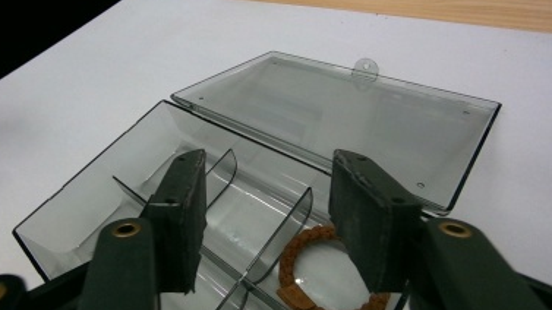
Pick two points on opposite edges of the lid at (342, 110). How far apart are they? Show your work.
True span ~ 20.6 cm
Endpoints: (231, 69), (473, 160)
Span in pixels = sqrt((473 - 231)**2 + (160 - 69)**2) = 259 px
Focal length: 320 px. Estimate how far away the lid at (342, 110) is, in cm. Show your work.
Distance = focal length * true span / span in pixels = 320 * 20.6 / 259 = 25.5 cm
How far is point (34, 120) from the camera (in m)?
0.34
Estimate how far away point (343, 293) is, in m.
0.15
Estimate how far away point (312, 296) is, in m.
0.16
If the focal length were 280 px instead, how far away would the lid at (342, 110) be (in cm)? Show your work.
Distance = focal length * true span / span in pixels = 280 * 20.6 / 259 = 22.3 cm
